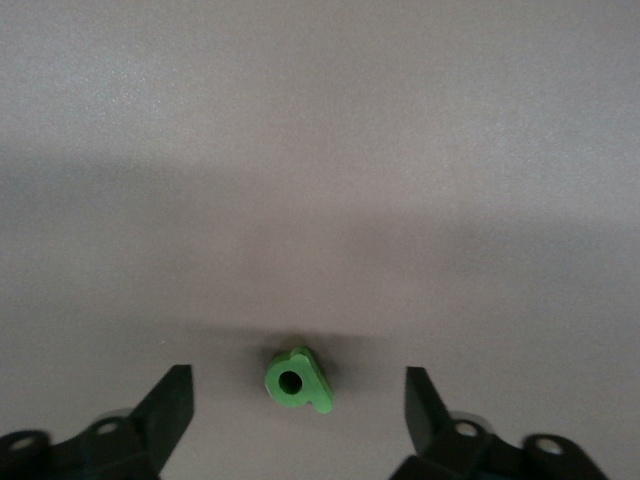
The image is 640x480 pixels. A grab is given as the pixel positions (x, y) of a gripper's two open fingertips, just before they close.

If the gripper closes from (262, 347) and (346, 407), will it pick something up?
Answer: Yes

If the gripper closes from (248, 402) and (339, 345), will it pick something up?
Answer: Yes

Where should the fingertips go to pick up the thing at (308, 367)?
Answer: [[253, 402], [344, 363]]

